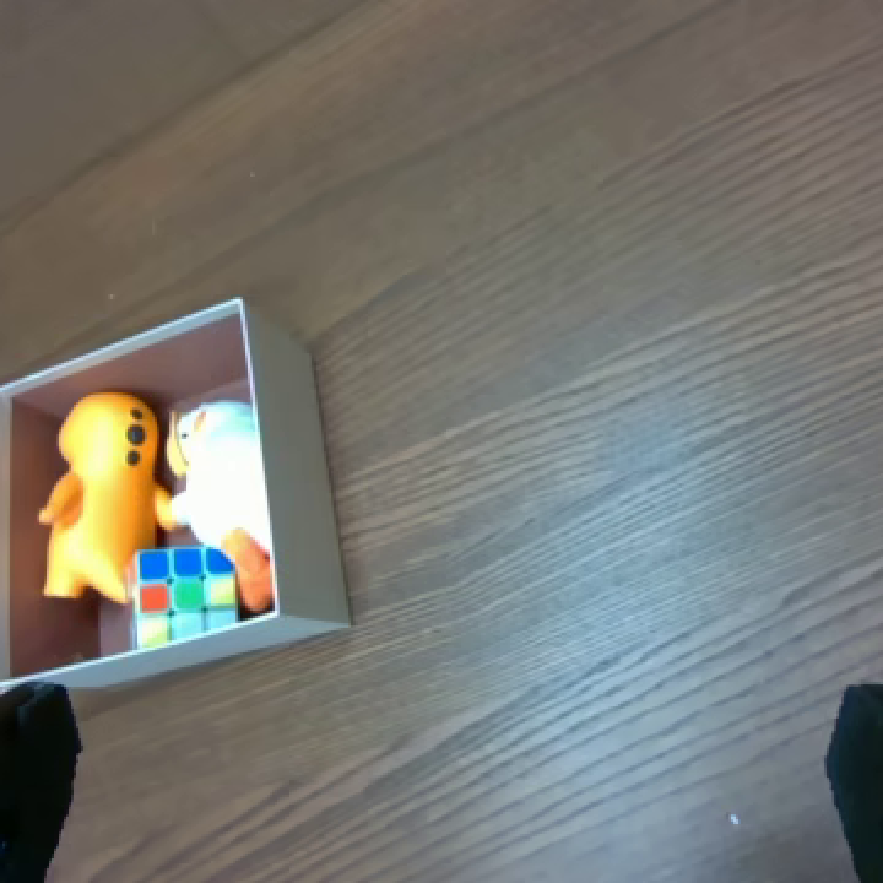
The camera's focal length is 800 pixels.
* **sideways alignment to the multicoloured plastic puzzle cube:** Left 155mm.
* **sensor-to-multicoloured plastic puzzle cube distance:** 472mm.
